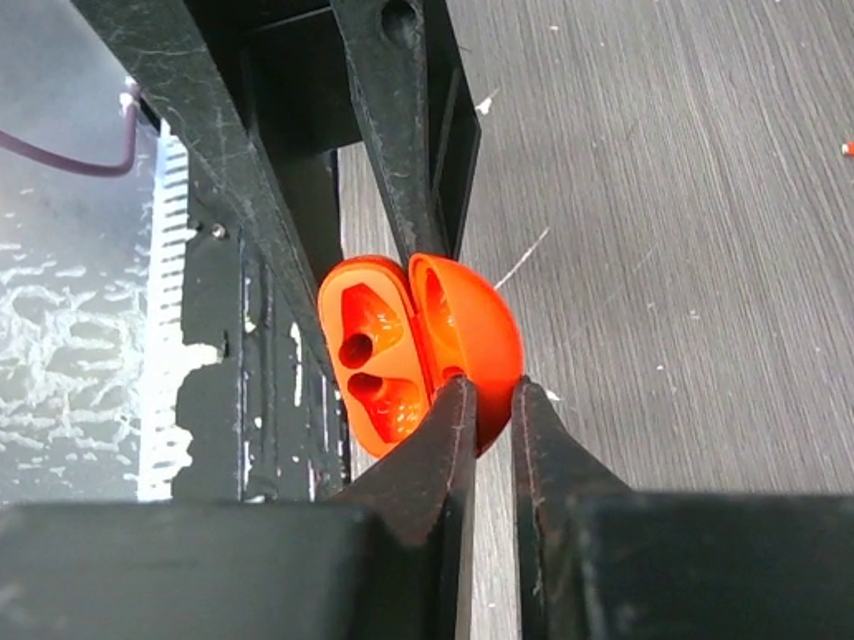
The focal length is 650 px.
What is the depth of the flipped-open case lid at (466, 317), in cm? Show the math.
True size: about 3.8 cm
Endpoints: (445, 259), (505, 425)
Apparent size = sqrt((505 - 445)^2 + (425 - 259)^2) = 177 px
Distance = focal length * true size / apparent size = 650 * 3.8 / 177 = 14.0 cm
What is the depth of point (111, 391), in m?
0.394
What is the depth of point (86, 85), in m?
0.480
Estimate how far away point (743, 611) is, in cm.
3.0
